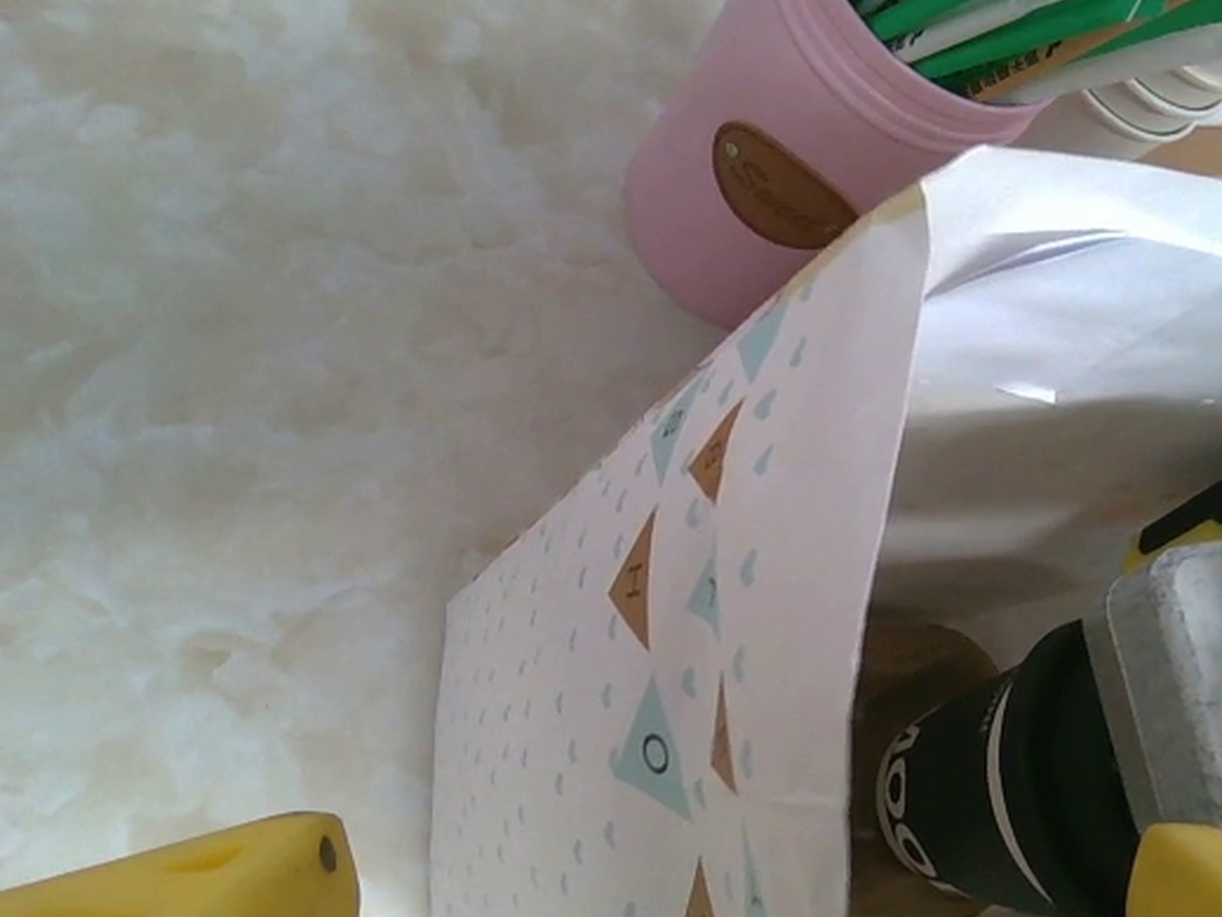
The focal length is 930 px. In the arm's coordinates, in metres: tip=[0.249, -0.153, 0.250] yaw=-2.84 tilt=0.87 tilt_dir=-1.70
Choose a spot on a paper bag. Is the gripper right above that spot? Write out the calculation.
Paper bag: pixel (588, 661)
Spot straight below the gripper: (411, 835)
Error right in the image: about 0.007 m
Error up in the image: about 0.033 m
Image right, in the arm's axes = (cos(yaw), sin(yaw)) = (cos(-2.84), sin(-2.84)) = (-0.955, -0.297)
Image up, in the arm's axes = (-sin(yaw), cos(yaw)) = (0.297, -0.955)
Move = error right * image right + error up * image up = 0.007 * (-0.955, -0.297) + 0.033 * (0.297, -0.955) = (0.003, -0.034) m
Goal = tip + move = (0.249, -0.153) + (0.003, -0.034) = (0.252, -0.187) m
Length of the move = sqrt(0.003^2 + (-0.034)^2) = 0.034 m
Lined up (within 0.02 m)? 0.034 >= 0.02, so no
